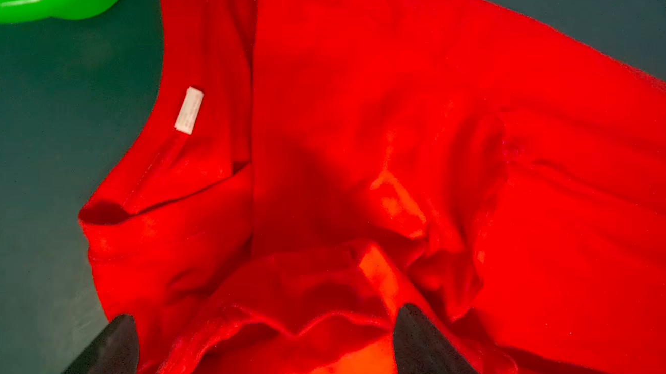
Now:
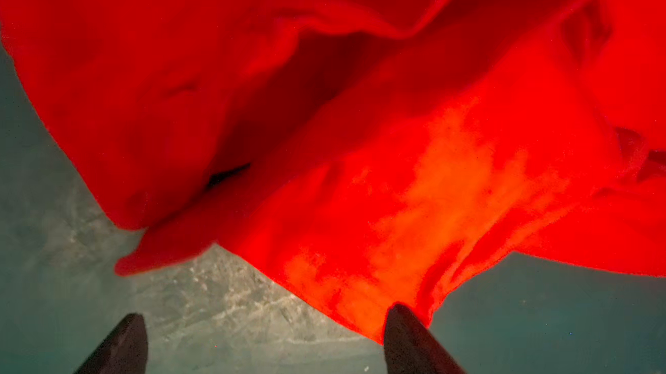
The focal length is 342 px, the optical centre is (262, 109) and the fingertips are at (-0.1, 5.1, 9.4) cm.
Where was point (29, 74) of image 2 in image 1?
[100, 284]
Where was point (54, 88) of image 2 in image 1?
[113, 293]
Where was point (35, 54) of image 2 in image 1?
[105, 271]
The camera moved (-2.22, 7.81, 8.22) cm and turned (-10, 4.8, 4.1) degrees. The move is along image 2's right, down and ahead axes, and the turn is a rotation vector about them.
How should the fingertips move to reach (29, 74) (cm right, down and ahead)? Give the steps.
Match in image 1: (100, 284)
Lens distortion: small, but non-square pixels can throw off triangulation
Estimated depth ≈ 12.1 cm
Right of the camera = (x - centre x) * depth / focal length = (29 - 262) * 12.1 / 342 = -8.2 cm
Down from the camera = (y - centre y) * depth / focal length = (74 - 109) * 12.1 / 342 = -1.2 cm
From the fingertips = (right, down, depth) - fingertips = (-8.2, -1.2, 12.1) - (-0.1, 5.1, 9.4) = (-8.1, -6.3, 2.7) cm
Between the fingers? no
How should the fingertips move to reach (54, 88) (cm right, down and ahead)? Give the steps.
Match in image 1: (113, 293)
Lens distortion: small, but non-square pixels can throw off triangulation
Estimated depth ≈ 12.3 cm
Right of the camera = (x - centre x) * depth / focal length = (54 - 262) * 12.3 / 342 = -7.5 cm
Down from the camera = (y - centre y) * depth / focal length = (88 - 109) * 12.3 / 342 = -0.8 cm
From the fingertips = (right, down, depth) - fingertips = (-7.5, -0.8, 12.3) - (-0.1, 5.1, 9.4) = (-7.4, -5.9, 2.9) cm
Between the fingers? no
